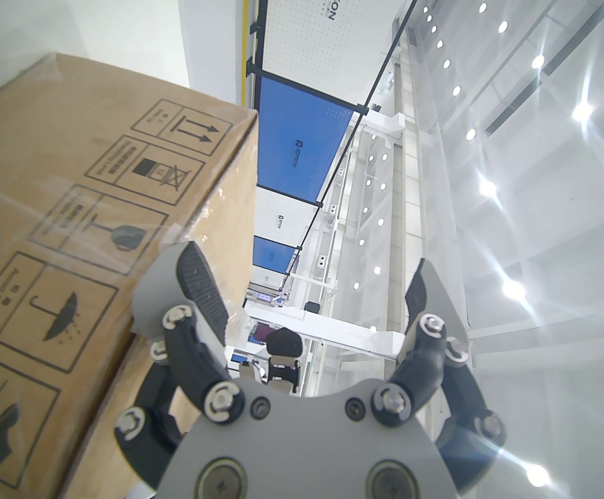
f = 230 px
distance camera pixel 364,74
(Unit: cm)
The depth is 180.8 cm.
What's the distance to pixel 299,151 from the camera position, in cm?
The depth is 255.1 cm.
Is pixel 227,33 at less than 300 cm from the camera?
Yes.
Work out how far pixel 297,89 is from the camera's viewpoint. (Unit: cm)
Depth: 202.0 cm.
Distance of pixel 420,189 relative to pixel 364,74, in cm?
Close to 743.1 cm.
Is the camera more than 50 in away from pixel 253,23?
Yes.
